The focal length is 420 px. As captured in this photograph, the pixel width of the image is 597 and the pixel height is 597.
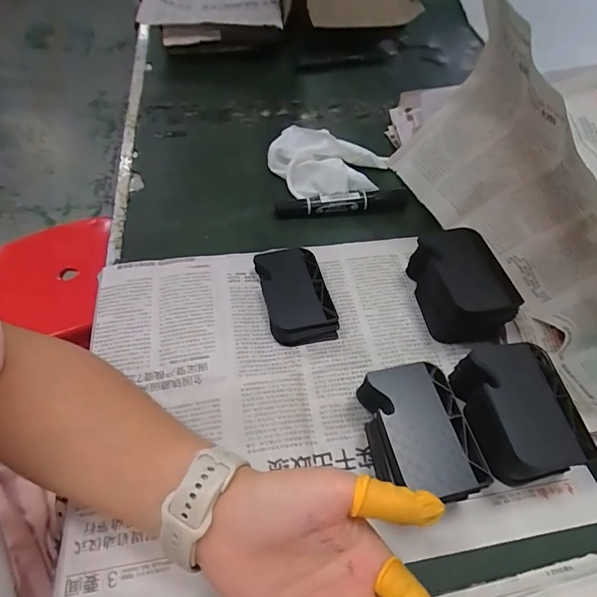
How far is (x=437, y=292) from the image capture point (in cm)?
34.0

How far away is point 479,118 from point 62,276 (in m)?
0.707

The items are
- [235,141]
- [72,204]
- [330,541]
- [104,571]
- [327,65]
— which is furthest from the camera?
[72,204]

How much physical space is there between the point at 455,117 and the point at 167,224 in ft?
1.047

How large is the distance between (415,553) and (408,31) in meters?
0.694

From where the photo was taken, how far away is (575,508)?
0.939 ft

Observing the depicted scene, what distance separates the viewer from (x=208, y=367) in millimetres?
329

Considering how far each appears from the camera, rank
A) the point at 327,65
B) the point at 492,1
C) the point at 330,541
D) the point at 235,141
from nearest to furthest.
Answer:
the point at 330,541 → the point at 492,1 → the point at 235,141 → the point at 327,65

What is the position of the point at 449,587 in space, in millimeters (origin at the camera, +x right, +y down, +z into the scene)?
(94, 179, 258)

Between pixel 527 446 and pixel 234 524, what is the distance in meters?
0.182

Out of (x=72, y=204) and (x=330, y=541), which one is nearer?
(x=330, y=541)

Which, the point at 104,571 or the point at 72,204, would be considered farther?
the point at 72,204

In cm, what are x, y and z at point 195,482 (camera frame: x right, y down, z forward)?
(-5.5, 9.7, 22.0)

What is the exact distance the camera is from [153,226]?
0.417m

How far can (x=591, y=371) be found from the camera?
0.337 m

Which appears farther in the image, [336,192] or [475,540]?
[336,192]

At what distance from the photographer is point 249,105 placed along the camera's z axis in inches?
20.67

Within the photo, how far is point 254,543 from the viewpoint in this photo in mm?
207

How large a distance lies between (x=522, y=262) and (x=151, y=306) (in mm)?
332

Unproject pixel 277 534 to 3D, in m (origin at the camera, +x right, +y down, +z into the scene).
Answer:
(-0.010, 0.117, 0.207)

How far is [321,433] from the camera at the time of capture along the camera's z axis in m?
0.308

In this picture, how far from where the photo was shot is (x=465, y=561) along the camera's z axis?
0.873 feet

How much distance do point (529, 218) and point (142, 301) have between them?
0.361 metres
